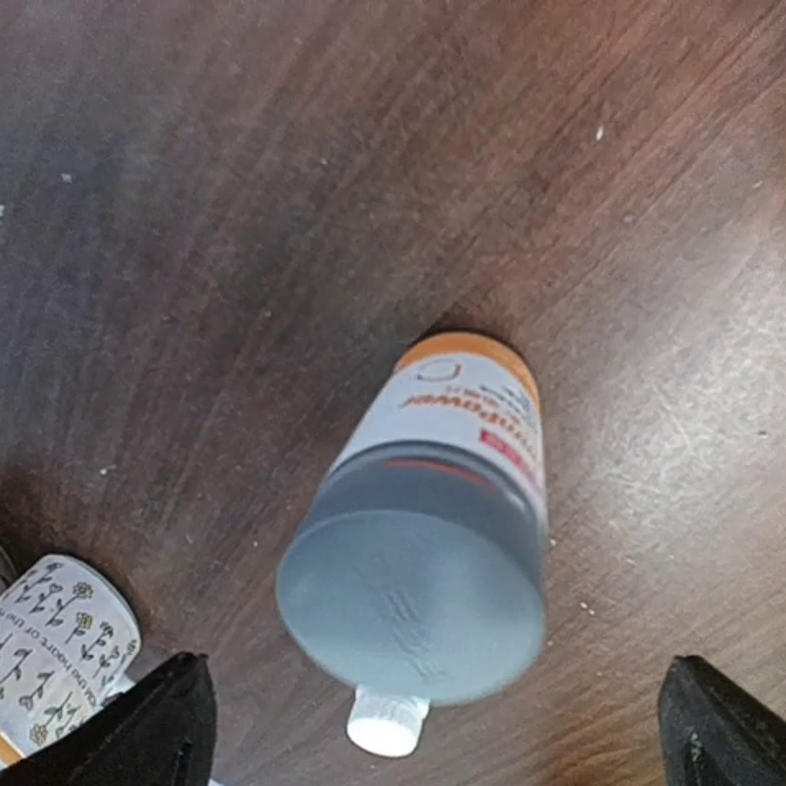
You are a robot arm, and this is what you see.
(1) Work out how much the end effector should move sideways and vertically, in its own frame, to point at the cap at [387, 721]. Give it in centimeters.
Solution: Left 2.0 cm, then down 10.7 cm
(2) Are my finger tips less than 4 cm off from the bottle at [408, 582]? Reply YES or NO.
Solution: YES
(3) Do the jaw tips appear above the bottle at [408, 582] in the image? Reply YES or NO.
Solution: NO
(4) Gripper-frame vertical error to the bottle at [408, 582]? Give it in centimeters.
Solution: Up 2.1 cm
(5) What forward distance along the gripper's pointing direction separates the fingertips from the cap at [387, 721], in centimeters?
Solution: 6.4 cm
